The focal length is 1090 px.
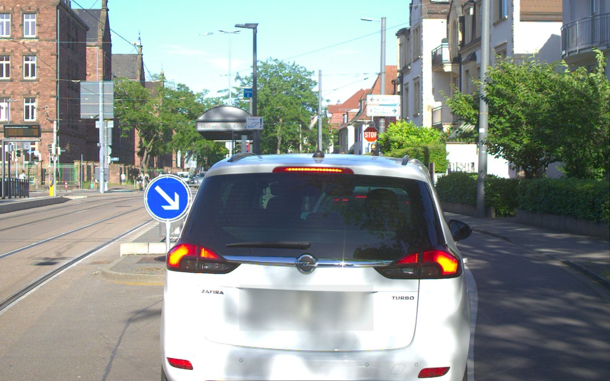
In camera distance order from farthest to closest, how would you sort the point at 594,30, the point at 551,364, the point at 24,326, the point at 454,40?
the point at 454,40
the point at 594,30
the point at 24,326
the point at 551,364

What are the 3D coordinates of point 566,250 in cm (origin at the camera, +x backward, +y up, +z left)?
(-2157, -126, -523)

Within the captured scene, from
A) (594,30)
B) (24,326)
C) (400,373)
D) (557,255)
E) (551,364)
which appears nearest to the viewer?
(400,373)

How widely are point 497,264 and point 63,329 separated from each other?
9.97 meters

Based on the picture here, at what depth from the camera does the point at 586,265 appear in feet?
58.4

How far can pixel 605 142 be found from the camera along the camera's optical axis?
1120 inches

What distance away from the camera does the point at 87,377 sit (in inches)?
316

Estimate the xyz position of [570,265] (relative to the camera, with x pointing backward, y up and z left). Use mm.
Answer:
(-18865, -1355, -4633)

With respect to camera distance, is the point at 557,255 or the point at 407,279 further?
the point at 557,255

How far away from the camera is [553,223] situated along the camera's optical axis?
28.4 metres

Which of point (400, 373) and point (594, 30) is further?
point (594, 30)

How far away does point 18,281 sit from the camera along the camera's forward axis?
49.6 ft

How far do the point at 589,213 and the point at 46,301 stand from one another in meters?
15.8

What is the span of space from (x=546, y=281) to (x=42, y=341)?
8357mm

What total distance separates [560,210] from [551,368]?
19334 mm

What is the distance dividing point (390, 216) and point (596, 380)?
3.32 metres

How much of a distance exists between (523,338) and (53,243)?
1435 cm

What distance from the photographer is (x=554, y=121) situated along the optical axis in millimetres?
30045

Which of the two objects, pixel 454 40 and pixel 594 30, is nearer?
pixel 594 30

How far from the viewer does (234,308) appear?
232 inches

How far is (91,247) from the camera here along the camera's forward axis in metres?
21.5

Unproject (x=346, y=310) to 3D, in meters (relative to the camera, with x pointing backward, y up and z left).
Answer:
(-5.92, -0.67, -0.24)

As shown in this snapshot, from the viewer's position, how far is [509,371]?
8.72m
